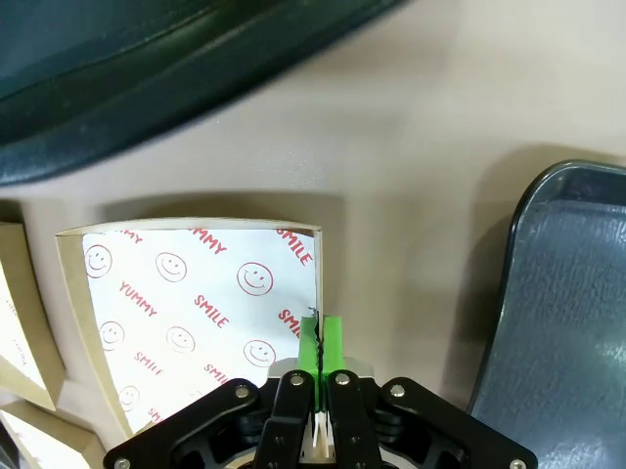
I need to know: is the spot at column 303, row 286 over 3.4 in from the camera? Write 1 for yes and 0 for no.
1

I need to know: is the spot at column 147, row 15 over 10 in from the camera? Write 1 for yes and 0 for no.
0

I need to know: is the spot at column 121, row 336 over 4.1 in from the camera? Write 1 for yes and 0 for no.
1

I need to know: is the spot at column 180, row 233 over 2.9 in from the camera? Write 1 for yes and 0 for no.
1

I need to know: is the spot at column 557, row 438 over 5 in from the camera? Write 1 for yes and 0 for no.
1

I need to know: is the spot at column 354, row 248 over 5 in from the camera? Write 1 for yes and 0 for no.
1

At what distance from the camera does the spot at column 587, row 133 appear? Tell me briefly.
5.0 in or so.

